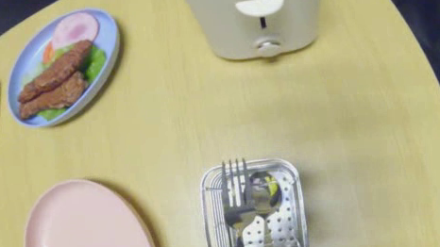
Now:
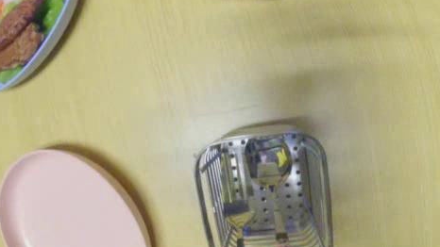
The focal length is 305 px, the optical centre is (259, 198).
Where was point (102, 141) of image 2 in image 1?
[127, 179]
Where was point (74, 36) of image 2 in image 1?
[112, 86]
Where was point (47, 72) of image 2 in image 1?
[88, 115]
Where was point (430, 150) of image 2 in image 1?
[407, 187]
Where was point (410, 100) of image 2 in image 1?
[385, 145]
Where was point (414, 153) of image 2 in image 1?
[393, 190]
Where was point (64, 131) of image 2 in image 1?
[96, 168]
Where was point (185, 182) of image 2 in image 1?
[194, 218]
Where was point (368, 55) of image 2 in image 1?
[348, 109]
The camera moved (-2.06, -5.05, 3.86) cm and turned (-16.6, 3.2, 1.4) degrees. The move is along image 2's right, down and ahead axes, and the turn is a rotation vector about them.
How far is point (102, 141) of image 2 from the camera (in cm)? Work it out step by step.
Same point in image 1: (127, 179)
Lens distortion: too large to triangulate
Depth by eye: about 25.9 cm
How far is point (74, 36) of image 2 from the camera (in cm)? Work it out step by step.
Same point in image 1: (112, 86)
Lens distortion: too large to triangulate
Depth by eye: about 22.0 cm
